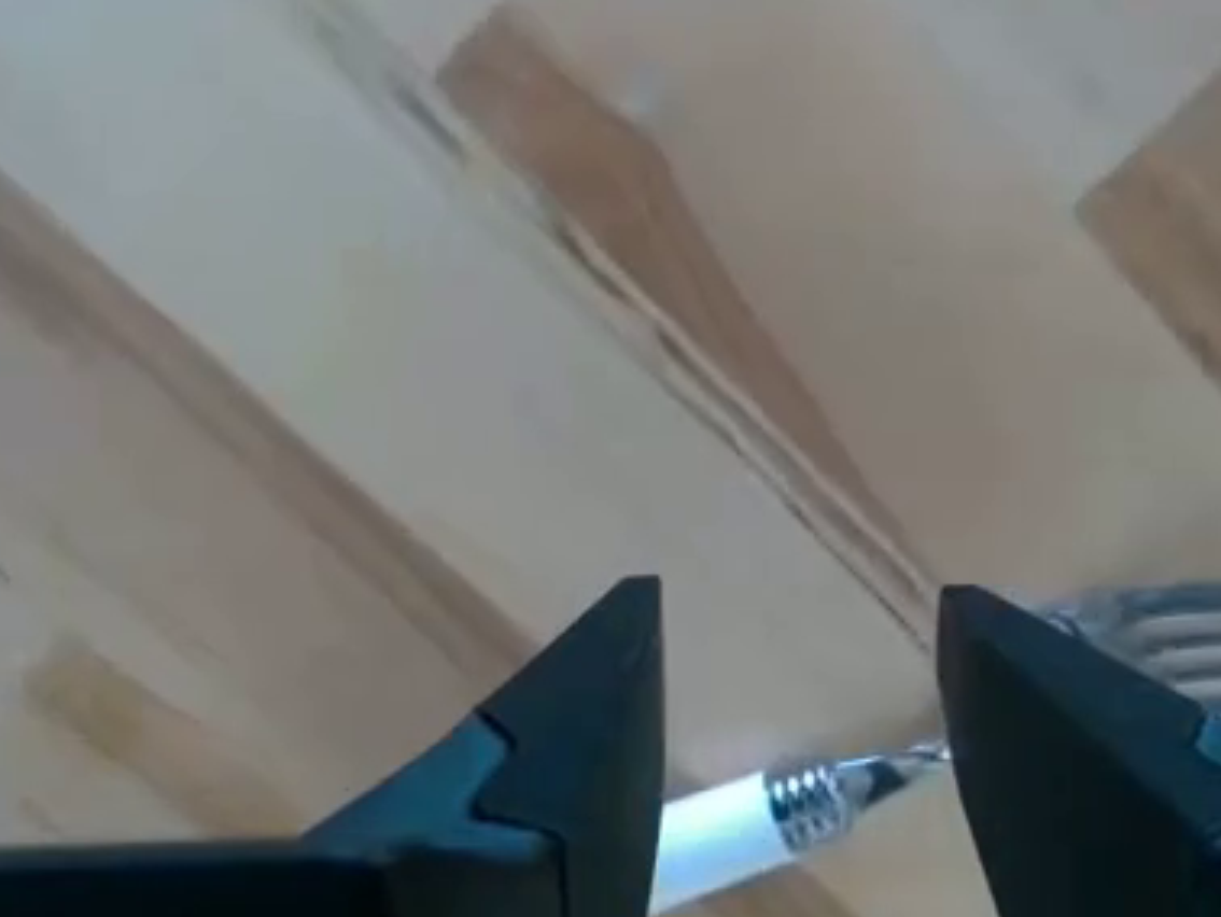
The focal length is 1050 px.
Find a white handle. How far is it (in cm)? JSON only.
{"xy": [721, 841], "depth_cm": 14.4}
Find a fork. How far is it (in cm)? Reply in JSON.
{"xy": [1216, 637], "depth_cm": 14.1}
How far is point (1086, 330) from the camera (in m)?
0.128
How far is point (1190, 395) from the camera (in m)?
0.131
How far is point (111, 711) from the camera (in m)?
0.143
